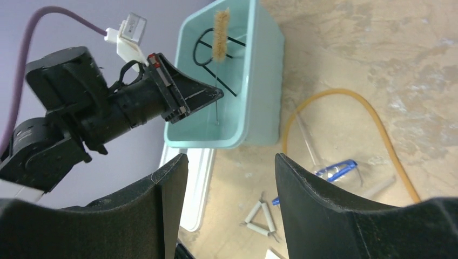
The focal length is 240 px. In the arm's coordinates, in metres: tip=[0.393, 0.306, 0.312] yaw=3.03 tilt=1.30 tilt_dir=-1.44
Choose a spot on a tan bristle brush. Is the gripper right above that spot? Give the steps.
Tan bristle brush: pixel (223, 15)
Spot straight below the gripper: (358, 186)
Offset right in the image ≈ -0.112 m
Offset up in the image ≈ 0.264 m
Image right, in the arm's axes = (cos(yaw), sin(yaw)) = (cos(3.03), sin(3.03)) = (-0.994, 0.111)
Image up, in the arm's axes = (-sin(yaw), cos(yaw)) = (-0.111, -0.994)
Move = offset right × image right + offset up × image up = -0.112 × (-0.994, 0.111) + 0.264 × (-0.111, -0.994) = (0.082, -0.275) m
Goal = tip + move = (0.393, 0.306) + (0.082, -0.275) = (0.475, 0.031) m
Distance to move = √(0.082² + (-0.275)²) = 0.287 m
Lined up (within 0.02 m)? 0.287 ≥ 0.02, so no
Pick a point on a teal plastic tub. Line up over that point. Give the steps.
Teal plastic tub: pixel (250, 72)
Spot straight below the gripper: (358, 186)
Offset right in the image ≈ -0.092 m
Offset up in the image ≈ 0.171 m
Image right, in the arm's axes = (cos(yaw), sin(yaw)) = (cos(3.03), sin(3.03)) = (-0.994, 0.111)
Image up, in the arm's axes = (-sin(yaw), cos(yaw)) = (-0.111, -0.994)
Move = offset right × image right + offset up × image up = -0.092 × (-0.994, 0.111) + 0.171 × (-0.111, -0.994) = (0.072, -0.180) m
Goal = tip + move = (0.393, 0.306) + (0.072, -0.180) = (0.465, 0.126) m
Distance to move = √(0.072² + (-0.180)²) = 0.194 m
Lined up already (within 0.02 m)? 0.194 ≥ 0.02, so no
